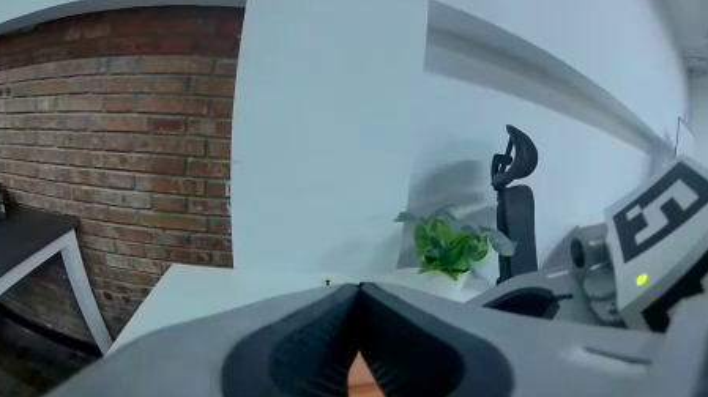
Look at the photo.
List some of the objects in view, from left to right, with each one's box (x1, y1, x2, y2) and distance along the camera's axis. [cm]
- green potted plant: [396, 208, 514, 296]; 48.5 cm
- black office chair: [490, 124, 539, 284]; 65.3 cm

